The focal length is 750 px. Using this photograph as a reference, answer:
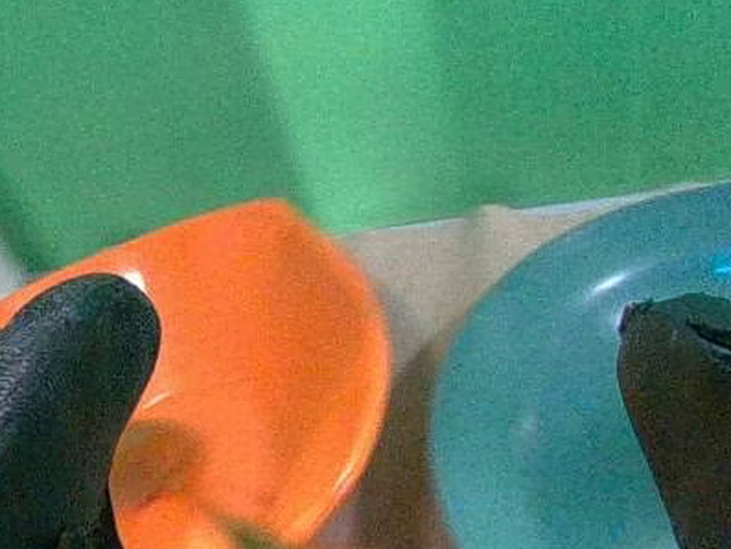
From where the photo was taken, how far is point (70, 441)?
0.07m

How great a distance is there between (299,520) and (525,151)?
216 millimetres

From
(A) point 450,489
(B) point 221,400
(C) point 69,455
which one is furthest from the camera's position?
(B) point 221,400

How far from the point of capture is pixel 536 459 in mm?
225

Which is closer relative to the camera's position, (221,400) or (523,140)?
(221,400)

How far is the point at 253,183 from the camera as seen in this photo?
367mm

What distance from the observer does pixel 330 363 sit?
0.24 m

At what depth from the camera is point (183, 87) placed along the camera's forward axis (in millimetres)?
341

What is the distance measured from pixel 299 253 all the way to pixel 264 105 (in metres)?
0.11

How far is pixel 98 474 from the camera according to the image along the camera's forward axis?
81 millimetres

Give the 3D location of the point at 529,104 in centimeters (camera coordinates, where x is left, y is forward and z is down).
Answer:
(-7.1, 33.1, -7.5)

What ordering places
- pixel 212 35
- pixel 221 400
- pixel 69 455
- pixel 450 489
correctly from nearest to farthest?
pixel 69 455
pixel 450 489
pixel 221 400
pixel 212 35

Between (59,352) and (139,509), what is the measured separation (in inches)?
7.31

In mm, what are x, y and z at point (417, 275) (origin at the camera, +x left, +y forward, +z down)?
(-23, 340, 0)

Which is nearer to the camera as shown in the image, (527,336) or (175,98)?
(527,336)

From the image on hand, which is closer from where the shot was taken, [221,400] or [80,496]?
[80,496]

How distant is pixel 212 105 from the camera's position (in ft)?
1.13

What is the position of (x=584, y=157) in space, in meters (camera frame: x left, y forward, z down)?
(-0.099, 0.344, -0.053)

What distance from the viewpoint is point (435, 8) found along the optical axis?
1.016 ft

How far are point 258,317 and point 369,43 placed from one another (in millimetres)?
133

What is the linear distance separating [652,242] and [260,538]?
0.592 ft

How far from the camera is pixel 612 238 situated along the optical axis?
0.937ft

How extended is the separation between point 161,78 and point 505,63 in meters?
0.15
